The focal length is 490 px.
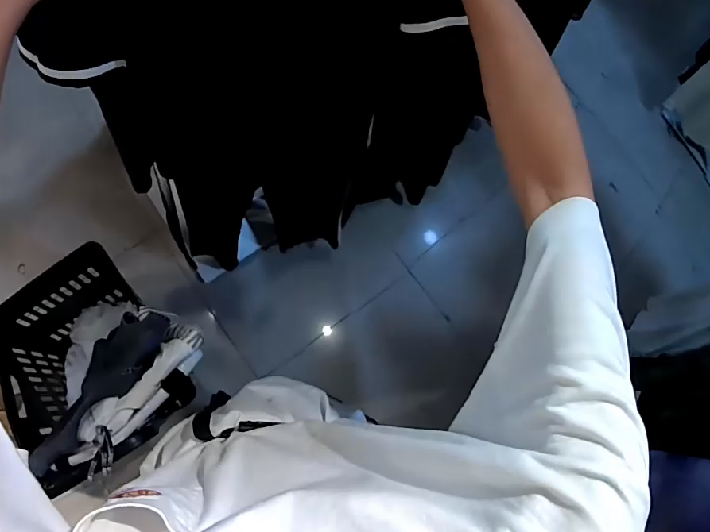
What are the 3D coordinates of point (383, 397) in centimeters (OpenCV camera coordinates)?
(10.0, 39.6, 144.9)

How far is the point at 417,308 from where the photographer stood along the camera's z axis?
5.240 feet

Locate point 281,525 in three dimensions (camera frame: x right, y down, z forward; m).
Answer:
(-0.033, 0.159, 0.267)

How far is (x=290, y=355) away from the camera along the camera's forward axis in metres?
1.512

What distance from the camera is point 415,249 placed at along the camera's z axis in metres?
1.632

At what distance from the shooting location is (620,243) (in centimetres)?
189.9

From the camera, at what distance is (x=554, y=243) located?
1.003ft

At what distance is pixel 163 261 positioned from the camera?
59.28 inches

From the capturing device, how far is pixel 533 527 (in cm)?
21.9

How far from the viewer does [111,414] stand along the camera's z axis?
2.179 ft

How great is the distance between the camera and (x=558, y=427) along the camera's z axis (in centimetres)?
25.4
